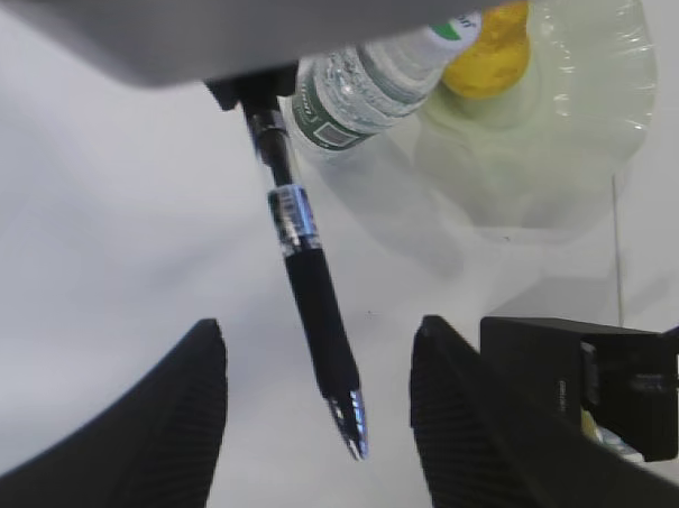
Scanning the camera image from right to left, does the pear show up earlier than the gripper?

yes

Measuring the pear's sideways offset from the gripper along the camera's left-to-right axis, is it positive or negative?

positive

